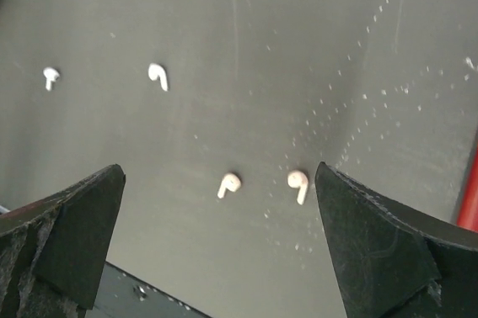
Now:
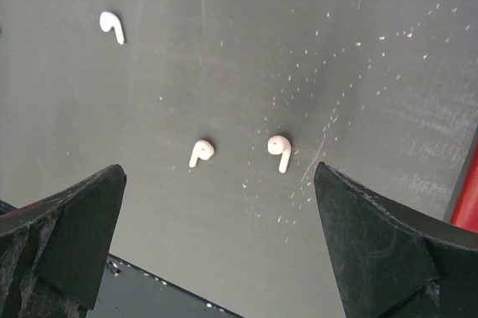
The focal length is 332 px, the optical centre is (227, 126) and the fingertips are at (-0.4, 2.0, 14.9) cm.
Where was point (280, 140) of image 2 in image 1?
[299, 174]
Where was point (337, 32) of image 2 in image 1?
[347, 87]
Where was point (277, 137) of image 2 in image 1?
[296, 172]
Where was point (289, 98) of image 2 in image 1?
[307, 139]
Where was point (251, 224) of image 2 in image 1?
[271, 251]
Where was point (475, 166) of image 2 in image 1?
[467, 202]
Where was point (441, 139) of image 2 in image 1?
[436, 177]
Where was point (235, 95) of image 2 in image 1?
[260, 136]
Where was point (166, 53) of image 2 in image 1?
[203, 99]
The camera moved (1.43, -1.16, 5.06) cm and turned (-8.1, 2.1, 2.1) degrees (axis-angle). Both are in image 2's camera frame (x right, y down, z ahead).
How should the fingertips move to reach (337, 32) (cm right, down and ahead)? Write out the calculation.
Same point in image 1: (347, 87)
Lens distortion: small
Corrected for the turn = (347, 87) rotated by (8.1, -2.1, -2.1) degrees = (334, 35)
Disparity in x = 334 - 337 = -3 px, too small to triangulate
Depth by eye ≈ 24.2 cm
Right of the camera = (x - centre x) * depth / focal length = (337 - 227) * 24.2 / 332 = 8.0 cm
Down from the camera = (y - centre y) * depth / focal length = (32 - 126) * 24.2 / 332 = -6.9 cm
Offset = (right, down, depth) - fingertips = (8.0, -6.9, 24.2) - (-0.4, 2.0, 14.9) = (8.4, -8.9, 9.3) cm
Would the fingertips close on that exact spot? no
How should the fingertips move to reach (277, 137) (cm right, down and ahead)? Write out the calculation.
Same point in image 1: (296, 172)
Lens distortion: small, but the point shifts too little to triangulate reliably
Depth by eye ≈ 26.6 cm
Right of the camera = (x - centre x) * depth / focal length = (277 - 227) * 26.6 / 332 = 4.0 cm
Down from the camera = (y - centre y) * depth / focal length = (137 - 126) * 26.6 / 332 = 0.9 cm
Offset = (right, down, depth) - fingertips = (4.0, 0.9, 26.6) - (-0.4, 2.0, 14.9) = (4.4, -1.1, 11.7) cm
Would the fingertips close on that exact spot? no
